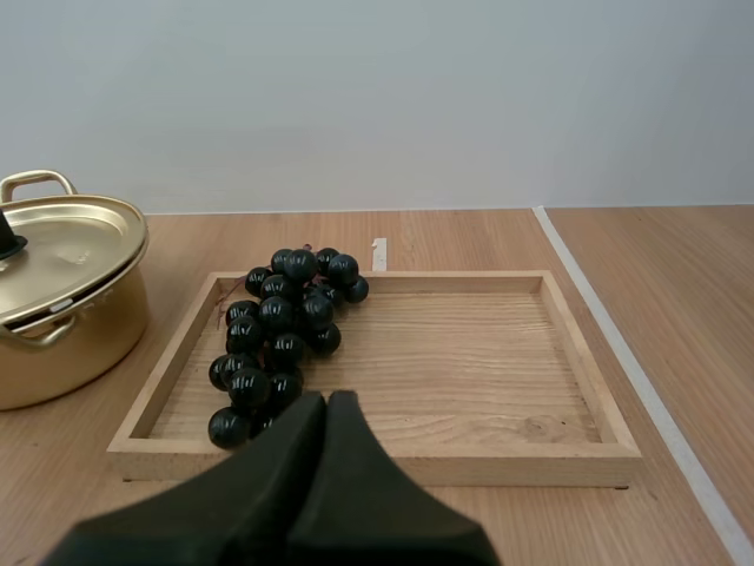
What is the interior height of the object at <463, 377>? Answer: approx. 16 millimeters
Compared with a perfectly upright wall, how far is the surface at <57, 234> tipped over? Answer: approx. 80°
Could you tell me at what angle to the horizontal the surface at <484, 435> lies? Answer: approx. 1°
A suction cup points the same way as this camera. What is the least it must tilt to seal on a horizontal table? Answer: approx. 55°
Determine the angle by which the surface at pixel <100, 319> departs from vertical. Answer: approx. 12°
